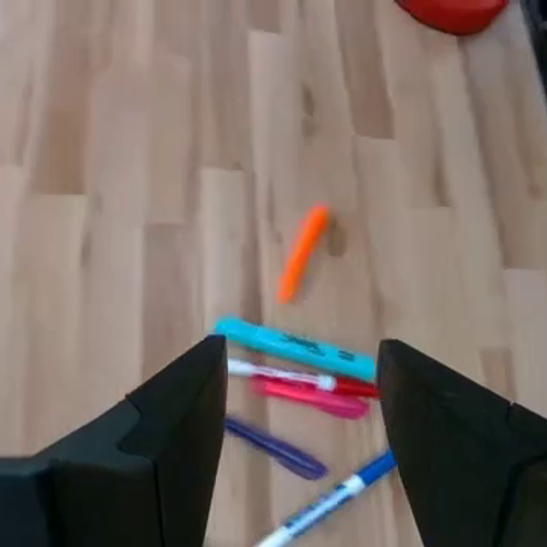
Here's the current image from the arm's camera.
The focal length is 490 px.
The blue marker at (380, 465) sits 276 millimetres from the gripper's fingertips.
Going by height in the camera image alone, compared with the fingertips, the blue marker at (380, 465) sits lower.
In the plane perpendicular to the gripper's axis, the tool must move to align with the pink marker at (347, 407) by 47 millimetres to the right and 154 millimetres down.
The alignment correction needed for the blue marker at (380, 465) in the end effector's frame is 70 millimetres to the right and 190 millimetres down.
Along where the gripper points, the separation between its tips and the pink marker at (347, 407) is 206 millimetres.
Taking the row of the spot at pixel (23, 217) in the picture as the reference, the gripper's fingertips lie below it.
